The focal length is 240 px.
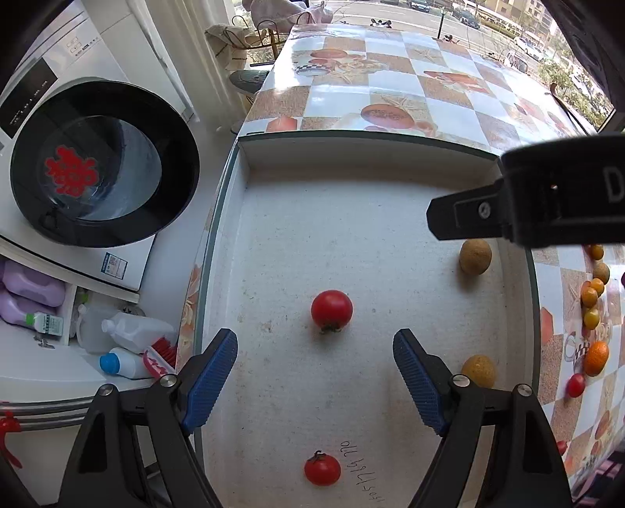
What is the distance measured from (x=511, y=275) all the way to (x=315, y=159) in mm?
175

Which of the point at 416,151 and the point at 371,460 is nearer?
the point at 371,460

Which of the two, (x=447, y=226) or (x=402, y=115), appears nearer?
(x=447, y=226)

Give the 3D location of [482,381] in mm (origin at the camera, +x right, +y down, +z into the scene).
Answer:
(98, 67, 104)

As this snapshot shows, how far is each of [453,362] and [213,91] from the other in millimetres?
1113

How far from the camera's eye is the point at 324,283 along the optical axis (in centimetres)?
15.2

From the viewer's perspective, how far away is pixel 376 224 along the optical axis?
16.2cm

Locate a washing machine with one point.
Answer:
[101, 164]

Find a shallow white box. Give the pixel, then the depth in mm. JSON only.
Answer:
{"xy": [250, 156], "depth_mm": 170}

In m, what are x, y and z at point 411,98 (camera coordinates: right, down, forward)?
(0.109, -0.190, 0.206)

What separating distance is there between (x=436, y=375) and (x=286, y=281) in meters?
0.11

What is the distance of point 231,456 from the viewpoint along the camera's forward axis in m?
0.12

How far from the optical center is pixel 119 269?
2.009 feet

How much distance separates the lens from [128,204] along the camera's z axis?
48.3 cm

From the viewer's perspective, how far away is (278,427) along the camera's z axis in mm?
127

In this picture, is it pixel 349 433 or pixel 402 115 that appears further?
pixel 402 115

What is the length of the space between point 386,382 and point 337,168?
15.7cm

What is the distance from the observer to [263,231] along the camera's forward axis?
0.548 feet

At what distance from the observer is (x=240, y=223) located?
170mm
